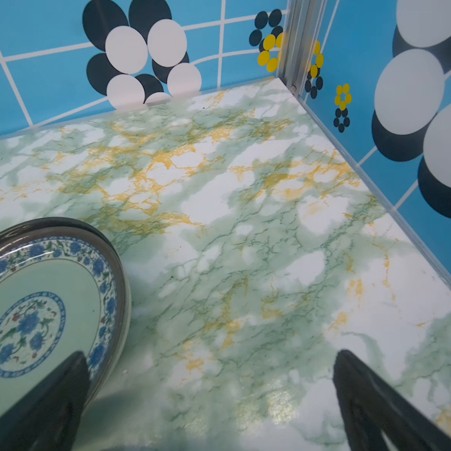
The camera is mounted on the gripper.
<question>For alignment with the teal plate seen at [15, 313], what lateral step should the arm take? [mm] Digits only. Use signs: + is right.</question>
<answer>-145</answer>
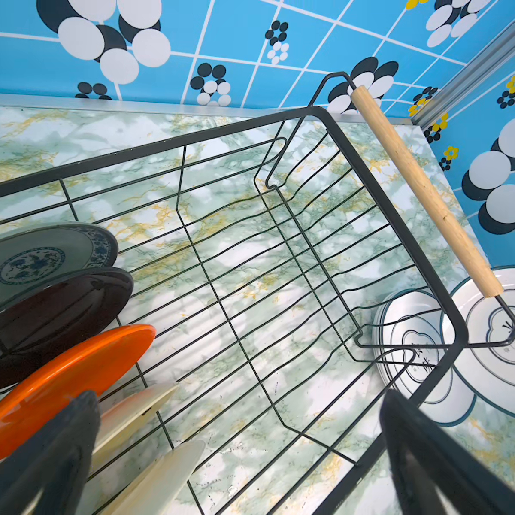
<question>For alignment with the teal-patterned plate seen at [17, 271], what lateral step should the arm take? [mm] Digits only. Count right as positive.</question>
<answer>-198</answer>
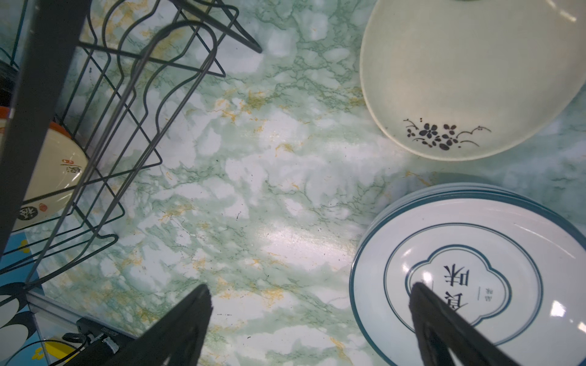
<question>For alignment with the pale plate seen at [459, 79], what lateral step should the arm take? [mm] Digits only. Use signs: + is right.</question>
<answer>125</answer>
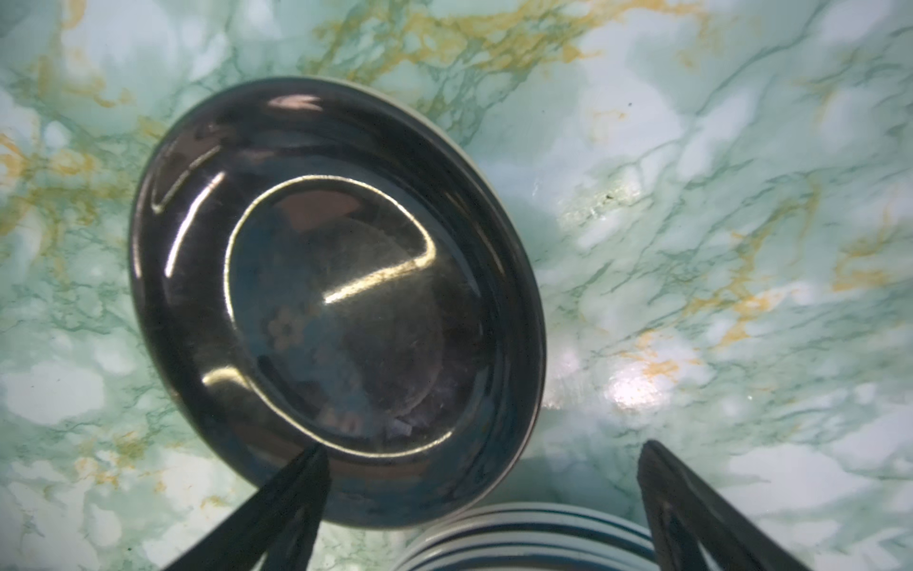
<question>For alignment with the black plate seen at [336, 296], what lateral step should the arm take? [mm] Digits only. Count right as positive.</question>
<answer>-51</answer>
